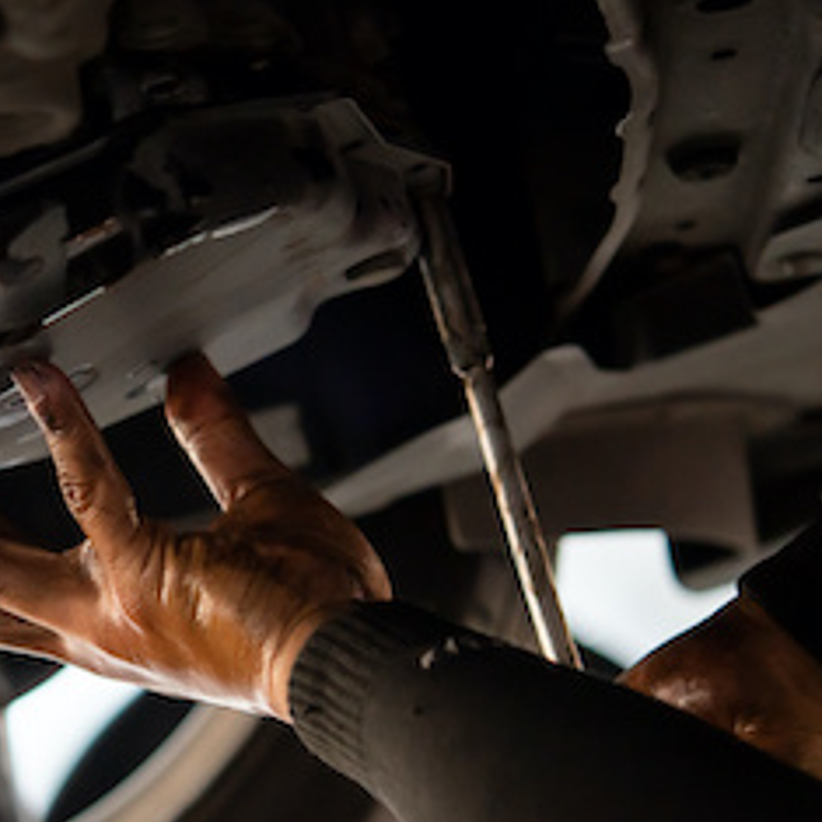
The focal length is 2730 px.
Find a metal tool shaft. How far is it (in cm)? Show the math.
Pixel: (491, 424)
Edges: (424, 190), (561, 662)
Apparent size = sqrt((561 - 424)^2 + (662 - 190)^2) = 491 px
Actual size: about 19.4 cm
Distance from the camera = focal length * actual size / apparent size = 2730 * 19.4 / 491 = 107.9 cm
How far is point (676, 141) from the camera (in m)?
1.038
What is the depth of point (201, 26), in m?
0.946
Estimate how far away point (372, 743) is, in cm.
92.6
